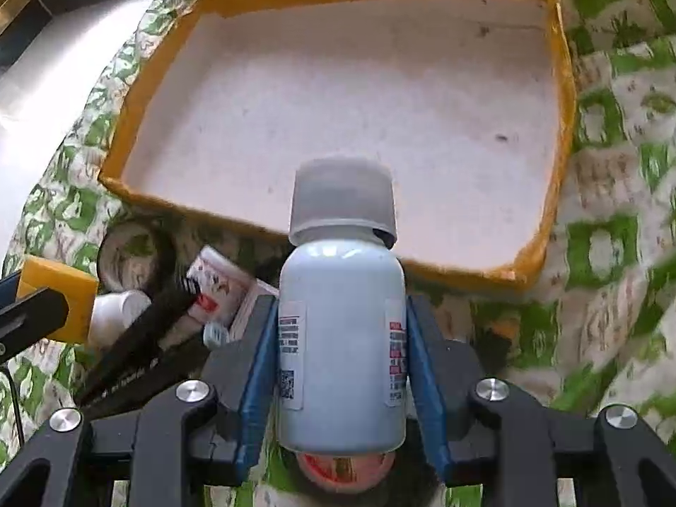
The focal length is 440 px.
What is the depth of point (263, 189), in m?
0.268
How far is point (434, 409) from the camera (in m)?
0.076
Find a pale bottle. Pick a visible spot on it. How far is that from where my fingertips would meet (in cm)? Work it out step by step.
Where the fingertips would meet: at (346, 312), depth ≈ 12.9 cm
Pale bottle: at (341, 340), depth ≈ 9.7 cm
Ahead = object depth - fingertip depth = 9.7 - 12.9 = -3.2 cm
Right of the fingertips ≈ -0.1 cm
Down from the fingertips ≈ -0.2 cm
Total distance = sqrt(ahead^2 + right^2 + down^2) = sqrt((-3.2)^2 + (-0.1)^2 + (-0.2)^2) = 3.2 cm
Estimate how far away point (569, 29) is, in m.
0.243
